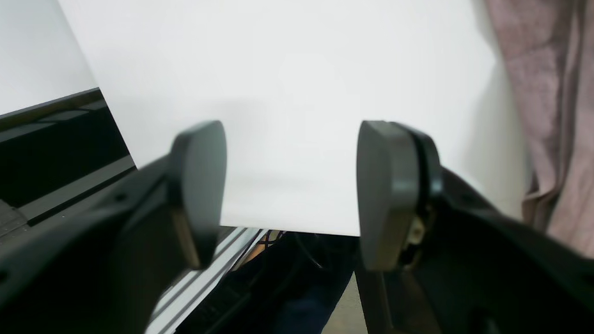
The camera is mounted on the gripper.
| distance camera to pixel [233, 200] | 29.4 cm |
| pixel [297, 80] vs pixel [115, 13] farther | pixel [115, 13] |
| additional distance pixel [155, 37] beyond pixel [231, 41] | 3.5 cm |
